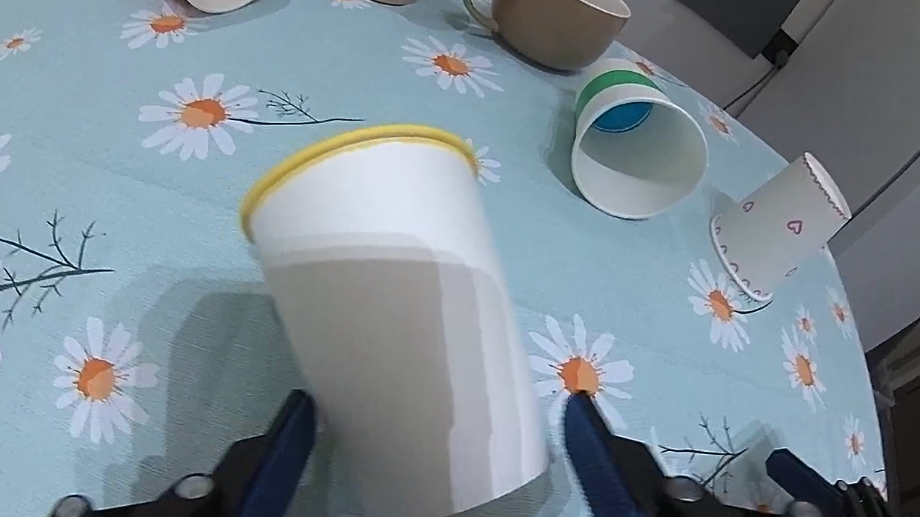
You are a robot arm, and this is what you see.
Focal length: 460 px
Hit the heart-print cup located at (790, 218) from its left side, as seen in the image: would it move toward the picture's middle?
No.
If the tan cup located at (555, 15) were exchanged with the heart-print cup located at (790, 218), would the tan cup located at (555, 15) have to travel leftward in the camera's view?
No.
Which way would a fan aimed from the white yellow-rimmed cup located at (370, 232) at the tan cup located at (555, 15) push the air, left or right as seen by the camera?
Right.
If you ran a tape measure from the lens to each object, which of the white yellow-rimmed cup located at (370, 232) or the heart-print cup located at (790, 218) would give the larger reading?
The heart-print cup.
